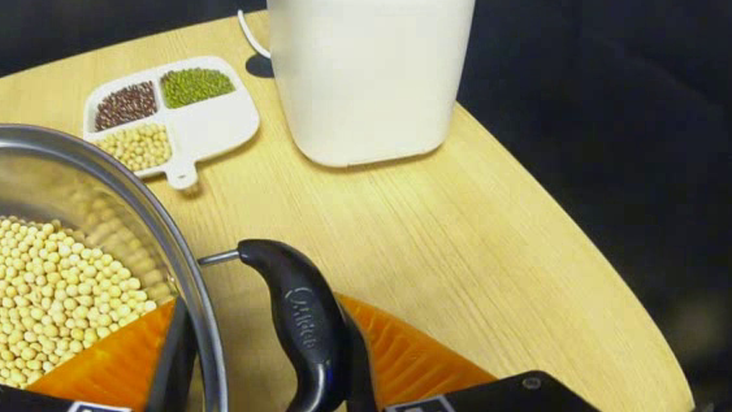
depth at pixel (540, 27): 60.6 cm
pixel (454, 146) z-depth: 28.7 cm
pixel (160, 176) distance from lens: 24.8 cm
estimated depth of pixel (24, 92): 29.8 cm
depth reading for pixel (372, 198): 25.3 cm
